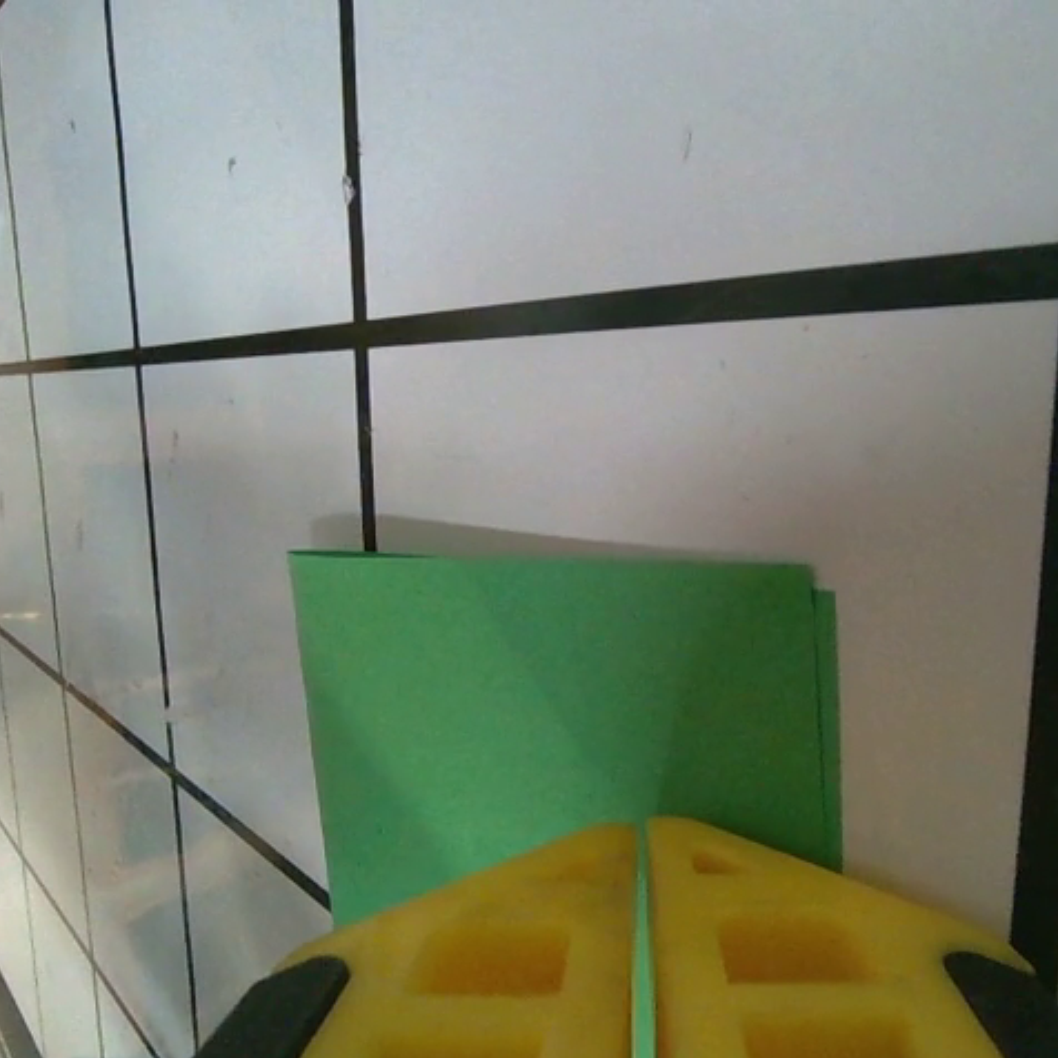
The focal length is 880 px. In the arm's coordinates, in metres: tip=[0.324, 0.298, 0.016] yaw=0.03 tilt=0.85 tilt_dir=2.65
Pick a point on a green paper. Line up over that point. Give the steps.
Green paper: pixel (505, 705)
Spot straight below the gripper: (670, 852)
Error right in the picture ≈ -0.025 m
Error up in the picture ≈ 0.013 m
Picture right, in the arm's axes = (cos(yaw), sin(yaw)) = (cos(0.03), sin(0.03)) = (1.000, 0.030)
Picture up, in the arm's axes = (-sin(yaw), cos(yaw)) = (-0.030, 1.000)
Move = error right · picture right + error up · picture up = -0.025 · (1.000, 0.030) + 0.013 · (-0.030, 1.000) = (-0.025, 0.012) m
Target = tip + move = (0.324, 0.298) + (-0.025, 0.012) = (0.299, 0.310) m
Length of the move = √((-0.025)² + 0.012²) = 0.028 m
Lined up before the move (within 0.02 m)? 0.028 ≥ 0.02, so no
